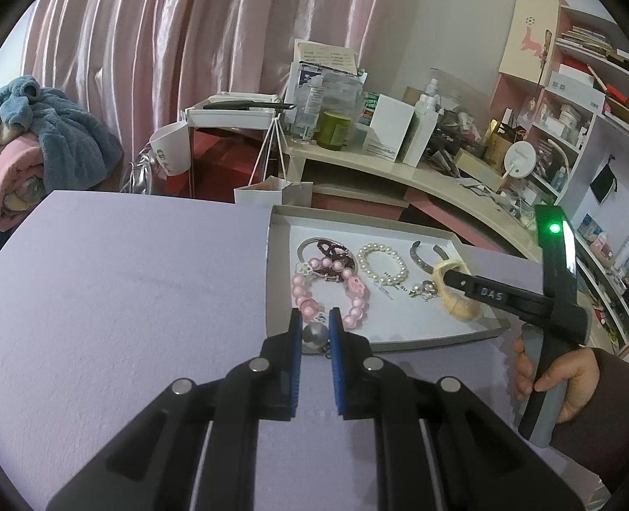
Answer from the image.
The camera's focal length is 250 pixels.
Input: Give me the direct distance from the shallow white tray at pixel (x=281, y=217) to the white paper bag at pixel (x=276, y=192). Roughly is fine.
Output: I get 25 cm.
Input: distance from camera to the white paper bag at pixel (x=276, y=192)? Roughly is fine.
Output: The camera is 55 cm from the white paper bag at pixel (x=276, y=192).
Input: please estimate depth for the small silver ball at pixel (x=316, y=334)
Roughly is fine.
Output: Around 12 cm.
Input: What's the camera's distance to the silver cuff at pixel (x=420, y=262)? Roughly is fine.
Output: It's roughly 33 cm from the lens.
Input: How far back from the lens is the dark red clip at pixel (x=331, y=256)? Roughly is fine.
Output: Approximately 30 cm.
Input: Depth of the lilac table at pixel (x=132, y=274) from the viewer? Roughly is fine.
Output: 22 cm, roughly.
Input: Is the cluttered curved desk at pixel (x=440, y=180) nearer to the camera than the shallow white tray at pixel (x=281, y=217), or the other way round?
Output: Closer: the shallow white tray
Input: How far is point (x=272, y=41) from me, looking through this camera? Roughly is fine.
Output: Close to 64 cm.
